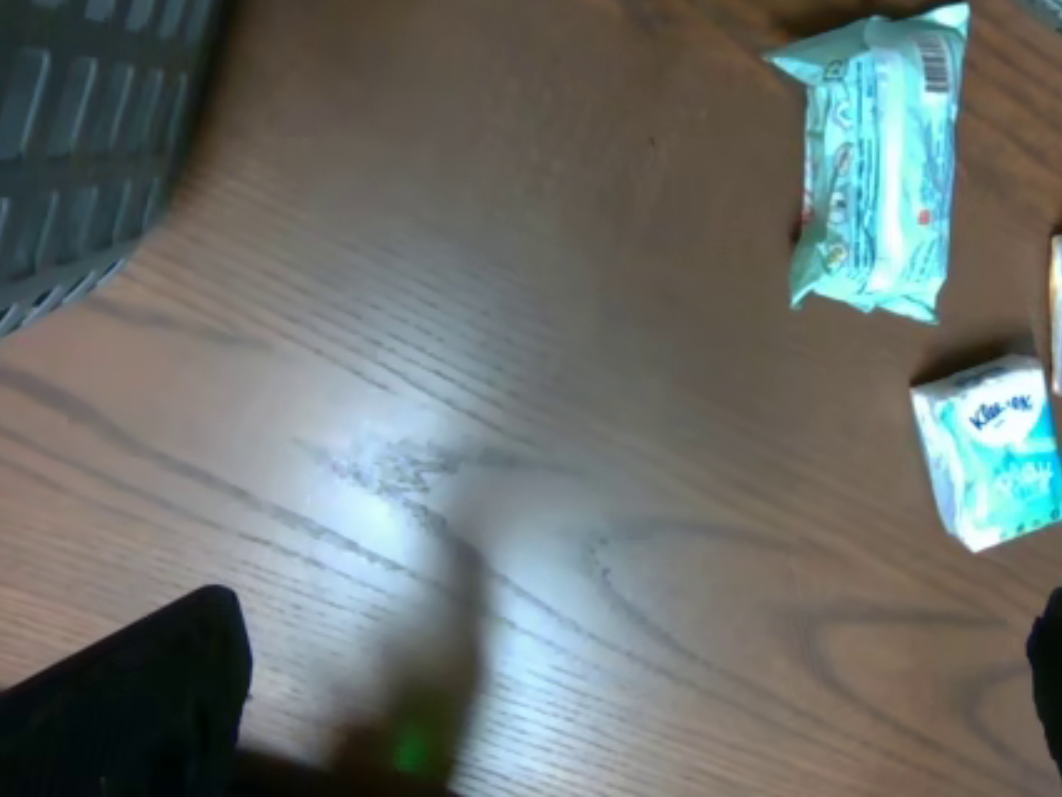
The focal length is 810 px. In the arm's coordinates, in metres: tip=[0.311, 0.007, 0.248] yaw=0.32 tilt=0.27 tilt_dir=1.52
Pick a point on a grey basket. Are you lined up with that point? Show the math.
Grey basket: pixel (23, 11)
Going straight down, the gripper lands at: (571, 307)
Gap right in the image ~ -0.119 m
Gap up in the image ~ 0.087 m
Image right, in the arm's axes = (cos(yaw), sin(yaw)) = (cos(0.32), sin(0.32)) = (0.949, 0.315)
Image up, in the arm's axes = (-sin(yaw), cos(yaw)) = (-0.315, 0.949)
Move = gap right * image right + gap up * image up = -0.119 * (0.949, 0.315) + 0.087 * (-0.315, 0.949) = (-0.140, 0.045) m
New position = tip + move = (0.311, 0.007) + (-0.140, 0.045) = (0.171, 0.052) m
Distance to move = sqrt((-0.140)**2 + 0.045**2) = 0.147 m
Lined up (within 0.02 m)? 0.147 >= 0.02, so no
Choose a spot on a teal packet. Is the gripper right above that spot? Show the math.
Teal packet: pixel (880, 68)
Going straight down, the gripper lands at: (571, 307)
Gap right in the image ~ 0.115 m
Gap up in the image ~ 0.095 m
Image right, in the arm's axes = (cos(yaw), sin(yaw)) = (cos(0.32), sin(0.32)) = (0.949, 0.315)
Image up, in the arm's axes = (-sin(yaw), cos(yaw)) = (-0.315, 0.949)
Move = gap right * image right + gap up * image up = 0.115 * (0.949, 0.315) + 0.095 * (-0.315, 0.949) = (0.079, 0.126) m
New position = tip + move = (0.311, 0.007) + (0.079, 0.126) = (0.390, 0.133) m
Distance to move = sqrt(0.079**2 + 0.126**2) = 0.149 m
Lined up (within 0.02 m)? 0.149 >= 0.02, so no
